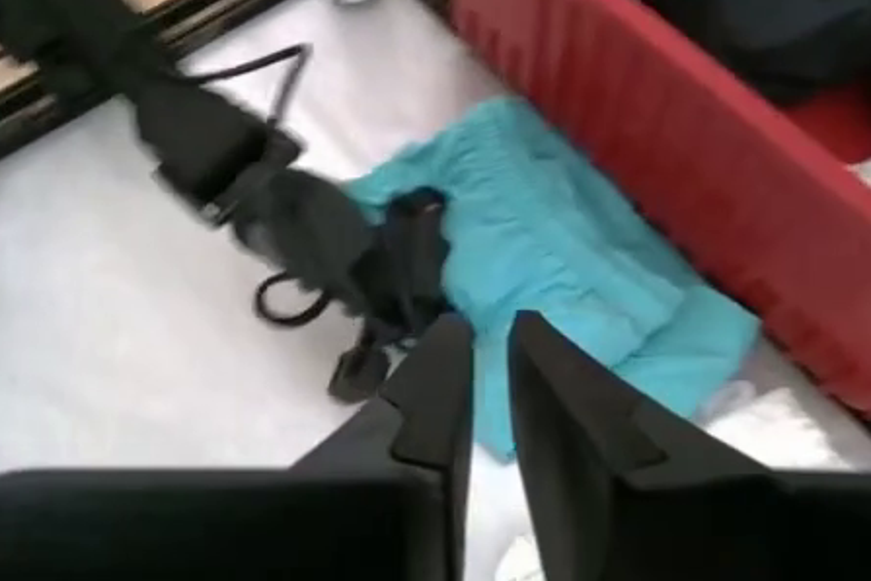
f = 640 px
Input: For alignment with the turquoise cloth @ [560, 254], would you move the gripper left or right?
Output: right
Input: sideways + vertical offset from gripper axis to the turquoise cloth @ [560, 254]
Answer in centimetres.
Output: right 9.6 and down 14.0
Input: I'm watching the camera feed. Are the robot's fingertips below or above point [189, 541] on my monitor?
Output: above
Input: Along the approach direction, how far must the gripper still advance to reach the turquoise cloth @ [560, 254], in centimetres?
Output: 38.1
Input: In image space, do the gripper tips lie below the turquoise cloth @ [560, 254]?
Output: yes
